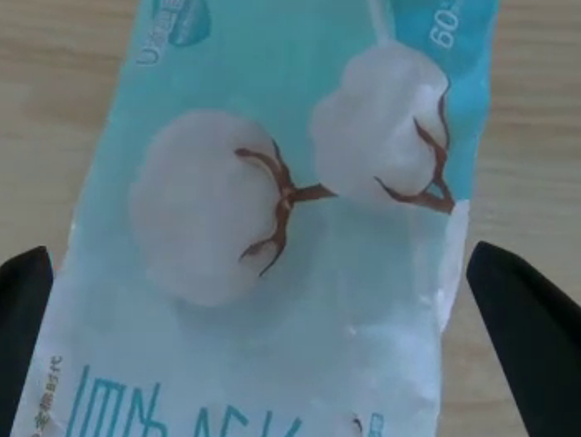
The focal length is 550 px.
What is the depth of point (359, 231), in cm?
14.9
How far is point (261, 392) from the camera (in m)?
0.142
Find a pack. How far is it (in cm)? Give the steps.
Location: (259, 353)
Edge pixels: (69, 241), (452, 302)
Size in the image = sqrt((452 - 69)^2 + (302 - 241)^2) = 388 px
Physical size ≈ 10.9 cm
Distance from the camera = focal length * physical size / size in the image = 550 * 10.9 / 388 = 15.5 cm
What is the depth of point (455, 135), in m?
0.157
